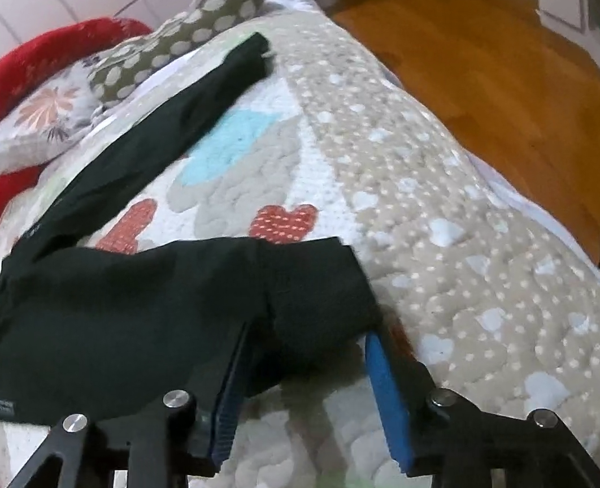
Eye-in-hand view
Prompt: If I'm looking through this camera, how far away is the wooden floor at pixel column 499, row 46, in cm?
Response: Estimated at 99.8 centimetres.

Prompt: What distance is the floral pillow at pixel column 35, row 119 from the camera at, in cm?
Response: About 61.5 centimetres.

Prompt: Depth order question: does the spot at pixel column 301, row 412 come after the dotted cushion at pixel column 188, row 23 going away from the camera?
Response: no

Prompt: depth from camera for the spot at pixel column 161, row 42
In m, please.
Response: 0.566 metres from the camera.

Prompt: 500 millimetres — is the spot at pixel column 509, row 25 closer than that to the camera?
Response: no

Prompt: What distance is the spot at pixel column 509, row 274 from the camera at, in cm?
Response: Estimated at 12.9 centimetres.

